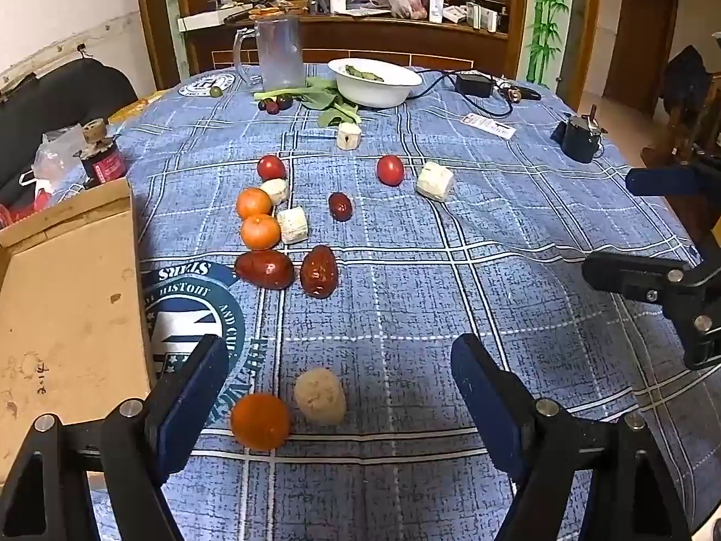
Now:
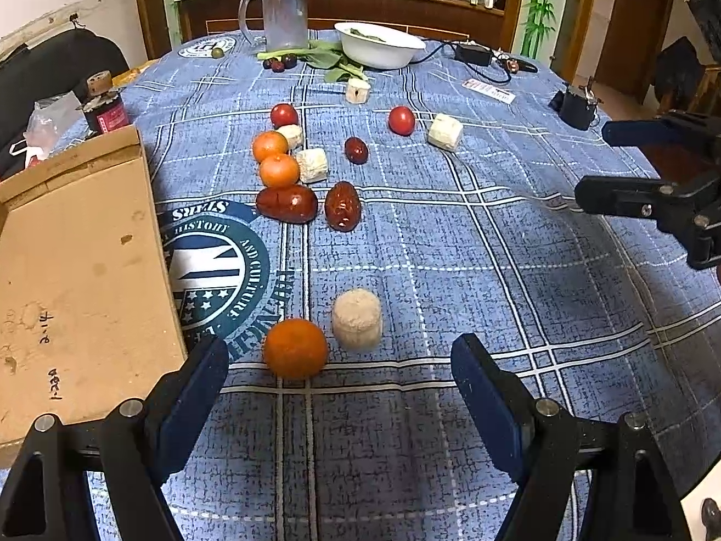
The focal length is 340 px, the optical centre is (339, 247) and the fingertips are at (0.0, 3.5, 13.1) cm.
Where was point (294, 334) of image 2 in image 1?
[257, 410]
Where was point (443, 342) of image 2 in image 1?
[407, 417]
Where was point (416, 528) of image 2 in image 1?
out of view
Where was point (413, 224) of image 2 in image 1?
[391, 289]
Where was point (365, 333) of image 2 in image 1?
[323, 413]
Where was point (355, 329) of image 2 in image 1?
[313, 409]
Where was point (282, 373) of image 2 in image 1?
[246, 443]
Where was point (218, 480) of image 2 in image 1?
[187, 531]
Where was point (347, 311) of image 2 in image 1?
[306, 391]
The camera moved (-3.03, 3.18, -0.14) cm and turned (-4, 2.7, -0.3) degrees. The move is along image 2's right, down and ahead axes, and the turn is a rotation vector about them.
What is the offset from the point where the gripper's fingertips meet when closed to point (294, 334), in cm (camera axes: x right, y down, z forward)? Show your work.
Same point in image 1: (257, 410)
Lens distortion: too large to triangulate
Depth: about 17.0 cm
Right of the camera: about -2.3 cm
Down from the camera: about 4.5 cm
From the fingertips = (right, down, depth) - fingertips = (-2.3, 4.5, 17.0) - (0.0, 3.5, 13.1) = (-2.3, 1.0, 3.9) cm
Between the fingers? no
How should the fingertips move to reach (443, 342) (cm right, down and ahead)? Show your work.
Same point in image 1: (407, 417)
Lens distortion: significant, but it mostly cancels in the depth
With the camera's turn undone = (407, 417) rotated by (4, -2.7, 0.3) degrees = (388, 387)
Shift in x = 388 - 443 = -55 px
Pixels from centre = 388 - 339 = 49 px
Depth = (focal length * move right - pixels from centre * move ahead) / shift = (340 * (-3.03) - 49 * (-0.14)) / (-55) = (-1030.2 - (-6.86)) / (-55) = -1023.34 / (-55) = 18.6 cm
Right of the camera: about 6.0 cm
Down from the camera: about 5.5 cm
From the fingertips = (right, down, depth) - fingertips = (6.0, 5.5, 18.6) - (0.0, 3.5, 13.1) = (6.0, 2.0, 5.5) cm
Between the fingers? no
